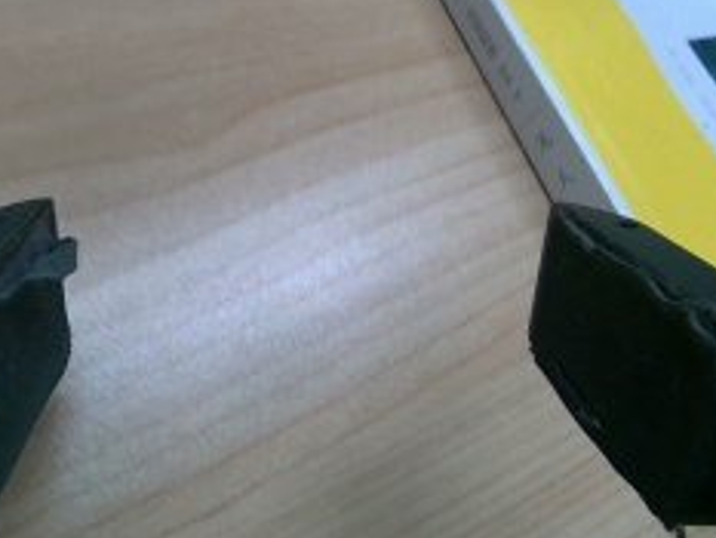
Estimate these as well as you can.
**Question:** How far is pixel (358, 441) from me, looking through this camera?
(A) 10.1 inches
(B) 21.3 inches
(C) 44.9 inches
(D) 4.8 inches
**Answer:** (D) 4.8 inches

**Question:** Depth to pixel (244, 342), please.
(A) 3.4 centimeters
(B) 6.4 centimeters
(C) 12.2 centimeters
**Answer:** (C) 12.2 centimeters

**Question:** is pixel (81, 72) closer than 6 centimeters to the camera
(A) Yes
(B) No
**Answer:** (B) No

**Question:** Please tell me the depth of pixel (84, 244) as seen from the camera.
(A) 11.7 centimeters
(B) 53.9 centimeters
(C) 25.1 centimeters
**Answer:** (A) 11.7 centimeters

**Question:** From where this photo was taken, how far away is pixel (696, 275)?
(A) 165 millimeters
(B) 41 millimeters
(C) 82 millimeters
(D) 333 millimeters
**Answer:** (C) 82 millimeters

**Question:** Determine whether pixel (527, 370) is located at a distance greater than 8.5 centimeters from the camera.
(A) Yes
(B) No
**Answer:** (A) Yes

